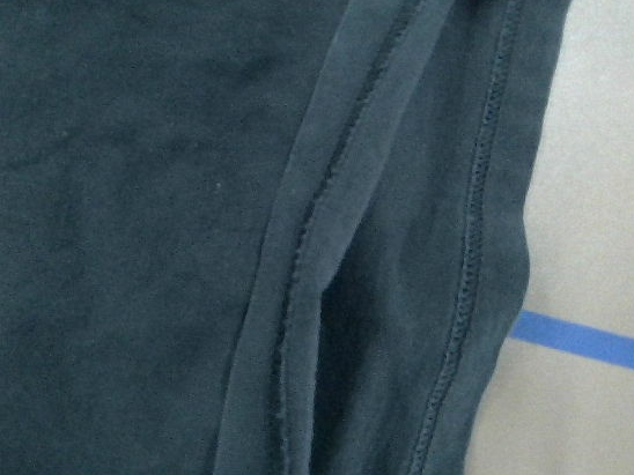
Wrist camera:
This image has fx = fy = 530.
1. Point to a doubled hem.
(309, 257)
